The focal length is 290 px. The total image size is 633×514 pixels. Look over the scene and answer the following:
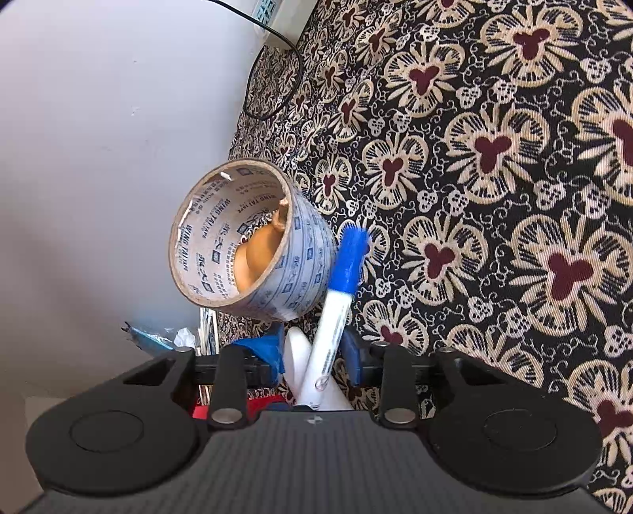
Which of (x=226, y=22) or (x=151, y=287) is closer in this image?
(x=226, y=22)

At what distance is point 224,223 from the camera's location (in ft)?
0.569

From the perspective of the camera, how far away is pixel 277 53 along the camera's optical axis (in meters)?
0.267

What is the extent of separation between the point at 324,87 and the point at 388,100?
0.243ft

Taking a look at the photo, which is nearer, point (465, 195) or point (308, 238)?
point (465, 195)

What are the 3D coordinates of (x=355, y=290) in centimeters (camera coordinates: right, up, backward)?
(1.9, -1.6, -14.2)

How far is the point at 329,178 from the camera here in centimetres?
17.9

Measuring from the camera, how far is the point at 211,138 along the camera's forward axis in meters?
0.424

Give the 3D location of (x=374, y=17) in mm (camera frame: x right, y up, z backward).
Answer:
(34, 143, -129)

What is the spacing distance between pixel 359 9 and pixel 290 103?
10.9 centimetres

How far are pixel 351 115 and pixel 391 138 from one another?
4.1 cm

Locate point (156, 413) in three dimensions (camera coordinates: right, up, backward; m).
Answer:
(-0.035, -0.034, -0.051)

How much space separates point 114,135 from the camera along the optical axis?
0.354m

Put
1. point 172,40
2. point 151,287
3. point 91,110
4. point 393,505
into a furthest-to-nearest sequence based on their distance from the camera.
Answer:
point 151,287 > point 91,110 > point 172,40 > point 393,505

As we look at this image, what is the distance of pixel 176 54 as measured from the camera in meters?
0.290

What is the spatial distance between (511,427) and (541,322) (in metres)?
0.044

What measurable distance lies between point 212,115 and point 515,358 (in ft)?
1.499

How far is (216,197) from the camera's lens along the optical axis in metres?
0.162

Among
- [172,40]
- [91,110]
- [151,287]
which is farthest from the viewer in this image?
[151,287]

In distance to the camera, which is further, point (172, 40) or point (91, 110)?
point (91, 110)

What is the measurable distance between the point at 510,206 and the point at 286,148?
0.195 meters

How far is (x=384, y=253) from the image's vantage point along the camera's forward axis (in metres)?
0.138

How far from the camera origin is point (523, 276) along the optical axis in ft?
0.254
